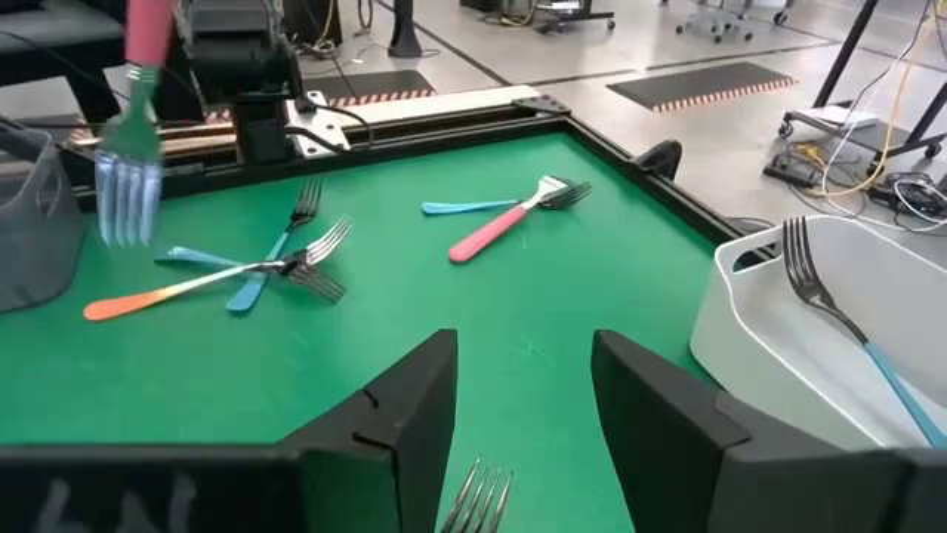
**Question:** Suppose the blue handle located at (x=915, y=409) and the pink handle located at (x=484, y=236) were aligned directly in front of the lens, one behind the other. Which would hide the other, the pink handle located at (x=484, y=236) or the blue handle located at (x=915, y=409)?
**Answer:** The blue handle

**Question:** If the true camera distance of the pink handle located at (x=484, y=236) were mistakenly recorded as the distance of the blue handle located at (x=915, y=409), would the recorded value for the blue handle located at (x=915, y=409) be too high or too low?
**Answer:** Too high

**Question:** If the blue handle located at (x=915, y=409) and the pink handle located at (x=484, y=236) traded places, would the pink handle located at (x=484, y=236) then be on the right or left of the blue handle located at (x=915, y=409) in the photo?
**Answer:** Right

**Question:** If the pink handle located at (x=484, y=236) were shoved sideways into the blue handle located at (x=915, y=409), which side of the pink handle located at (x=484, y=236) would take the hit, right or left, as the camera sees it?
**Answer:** Right

